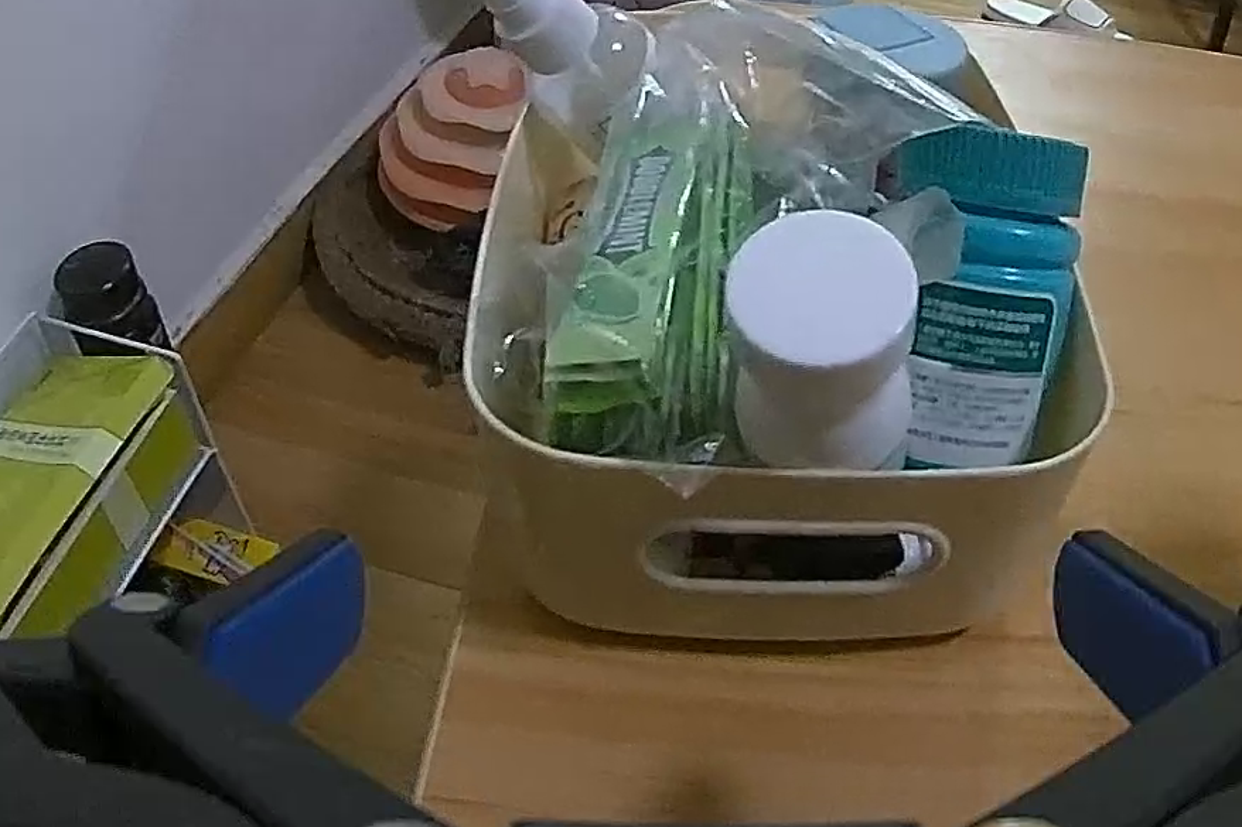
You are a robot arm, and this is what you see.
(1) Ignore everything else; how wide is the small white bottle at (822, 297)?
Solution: 3.0 centimeters
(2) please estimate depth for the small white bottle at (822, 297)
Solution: 17.7 centimeters
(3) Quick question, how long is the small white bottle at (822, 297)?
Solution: 4.8 centimeters
